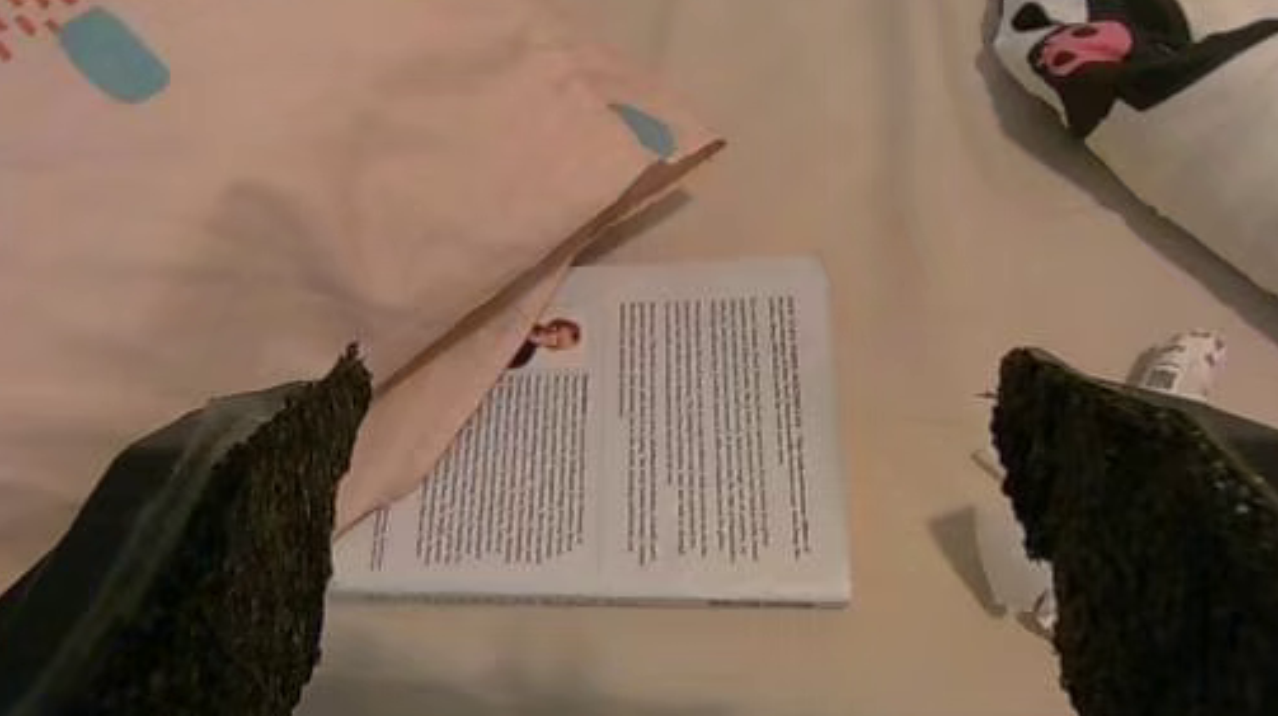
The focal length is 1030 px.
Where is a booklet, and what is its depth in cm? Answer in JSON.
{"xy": [654, 453], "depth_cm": 40.4}
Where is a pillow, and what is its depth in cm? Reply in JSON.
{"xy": [151, 118], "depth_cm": 33.7}
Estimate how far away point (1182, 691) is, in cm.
7.6
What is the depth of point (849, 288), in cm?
45.5
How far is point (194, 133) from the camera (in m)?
0.34
